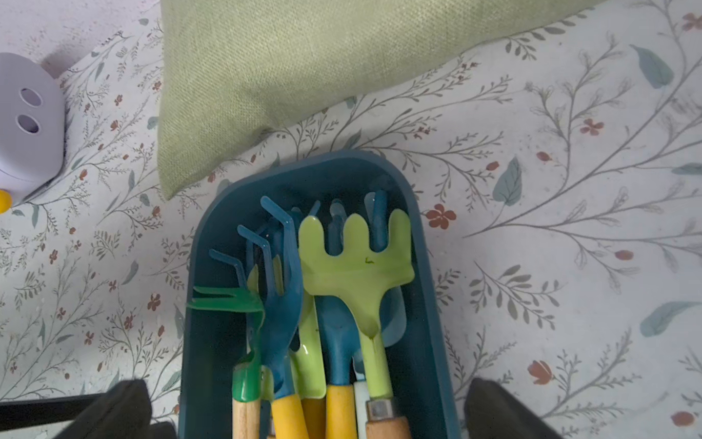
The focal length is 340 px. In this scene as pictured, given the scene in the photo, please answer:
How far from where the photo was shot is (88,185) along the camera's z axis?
0.412 metres

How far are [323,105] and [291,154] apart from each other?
2.74 inches

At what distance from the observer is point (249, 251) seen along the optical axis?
0.274 metres

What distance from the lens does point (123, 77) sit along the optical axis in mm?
455

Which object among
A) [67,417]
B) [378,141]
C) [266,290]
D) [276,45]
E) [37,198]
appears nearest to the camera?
[67,417]

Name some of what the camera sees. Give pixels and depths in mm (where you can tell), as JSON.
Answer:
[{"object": "dark green rake", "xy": [226, 301], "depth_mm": 228}, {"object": "box", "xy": [309, 165]}]

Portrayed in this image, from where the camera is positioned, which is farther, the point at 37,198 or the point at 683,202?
the point at 37,198

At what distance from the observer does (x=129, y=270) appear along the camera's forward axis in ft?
1.131

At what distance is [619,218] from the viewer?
231mm

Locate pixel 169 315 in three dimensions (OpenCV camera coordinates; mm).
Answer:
(-175, 85, 313)

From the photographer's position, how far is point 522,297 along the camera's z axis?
233 mm

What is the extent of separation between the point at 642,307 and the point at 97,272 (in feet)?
1.551

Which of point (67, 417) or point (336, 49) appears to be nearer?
point (67, 417)

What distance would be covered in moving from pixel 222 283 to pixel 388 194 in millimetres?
141

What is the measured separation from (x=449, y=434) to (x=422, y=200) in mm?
146

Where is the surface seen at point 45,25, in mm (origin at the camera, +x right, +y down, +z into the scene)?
(-490, -291, 481)

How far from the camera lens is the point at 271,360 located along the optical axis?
0.717 ft

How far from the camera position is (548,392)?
0.217 meters
